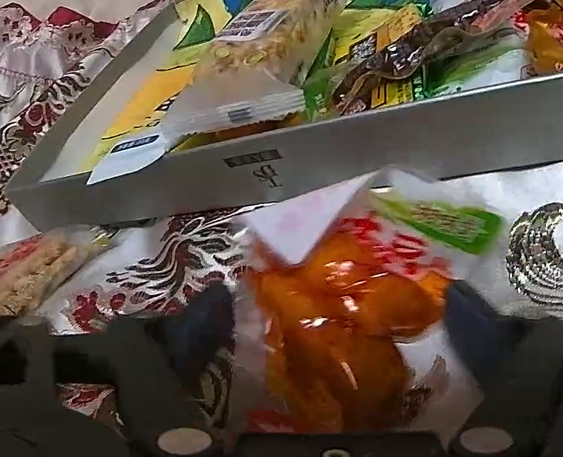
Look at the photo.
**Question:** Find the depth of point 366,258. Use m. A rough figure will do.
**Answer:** I'd estimate 0.13 metres.

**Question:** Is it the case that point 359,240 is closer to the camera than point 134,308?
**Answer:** Yes

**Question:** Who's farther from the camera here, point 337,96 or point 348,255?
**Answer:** Point 337,96.

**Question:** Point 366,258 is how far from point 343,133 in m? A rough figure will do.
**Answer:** My estimate is 0.05 metres.

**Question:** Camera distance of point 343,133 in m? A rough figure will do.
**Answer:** Roughly 0.17 metres from the viewpoint.

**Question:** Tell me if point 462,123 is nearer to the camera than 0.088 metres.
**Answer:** No

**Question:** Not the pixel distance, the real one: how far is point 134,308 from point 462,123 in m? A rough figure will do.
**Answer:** Roughly 0.14 metres in a straight line.

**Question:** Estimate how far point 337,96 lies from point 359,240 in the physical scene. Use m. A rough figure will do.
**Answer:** ~0.08 metres

